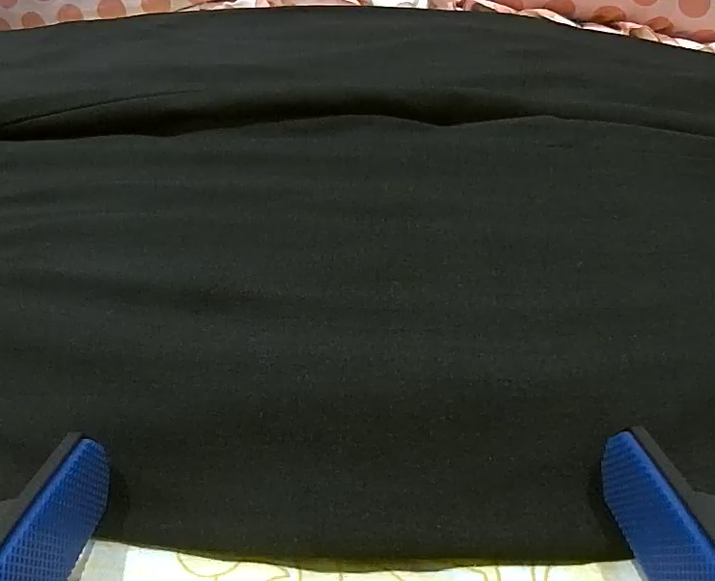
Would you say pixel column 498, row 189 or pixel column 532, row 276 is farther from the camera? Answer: Pixel column 498, row 189.
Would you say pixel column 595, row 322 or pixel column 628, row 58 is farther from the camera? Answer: Pixel column 628, row 58.
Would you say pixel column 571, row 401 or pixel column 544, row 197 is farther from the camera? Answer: Pixel column 544, row 197.
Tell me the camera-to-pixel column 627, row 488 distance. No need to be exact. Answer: Approx. 10 centimetres.
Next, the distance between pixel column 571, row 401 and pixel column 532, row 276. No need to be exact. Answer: Approx. 4 centimetres.
